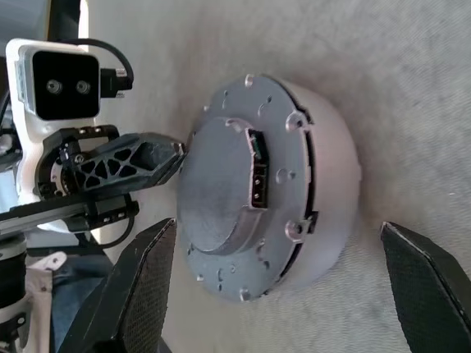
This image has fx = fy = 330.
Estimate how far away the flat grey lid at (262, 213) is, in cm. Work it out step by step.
Real size ≈ 8.2 cm
Edges: (241, 301), (294, 84)
Size in pixels = √((294 − 241)² + (301 − 84)²) = 223 px
Distance from the camera = focal length × real size / size in pixels = 330 × 8.2 / 223 = 12.1 cm
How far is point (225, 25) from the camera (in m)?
0.200
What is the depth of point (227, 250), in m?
0.126
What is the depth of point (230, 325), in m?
0.186
